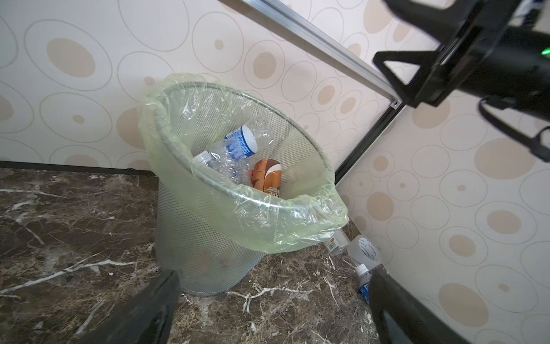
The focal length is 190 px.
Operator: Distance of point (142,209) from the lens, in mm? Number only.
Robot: 416
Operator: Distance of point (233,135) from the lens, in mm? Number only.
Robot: 362
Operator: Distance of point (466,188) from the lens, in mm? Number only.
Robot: 567
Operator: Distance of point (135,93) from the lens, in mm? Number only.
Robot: 397
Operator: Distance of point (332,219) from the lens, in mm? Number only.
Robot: 221
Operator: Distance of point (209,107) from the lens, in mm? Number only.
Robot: 337
